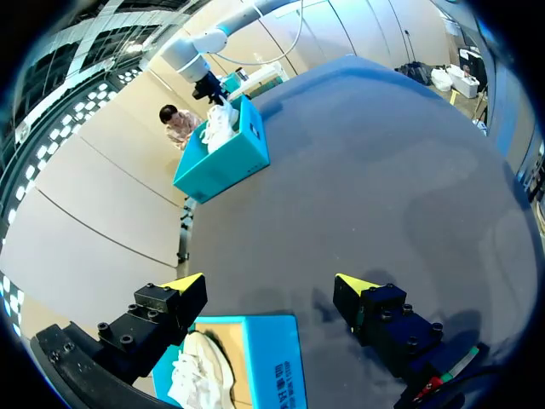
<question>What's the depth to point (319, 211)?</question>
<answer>The camera is 368mm from point (319, 211).</answer>
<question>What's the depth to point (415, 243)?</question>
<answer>The camera is 232mm from point (415, 243).</answer>
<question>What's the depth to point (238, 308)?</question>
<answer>The camera is 353mm from point (238, 308).</answer>
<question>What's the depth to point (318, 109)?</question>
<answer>The camera is 551mm from point (318, 109).</answer>
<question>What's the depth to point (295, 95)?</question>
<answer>The camera is 685mm from point (295, 95).</answer>
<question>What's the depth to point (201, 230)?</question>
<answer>The camera is 561mm from point (201, 230).</answer>
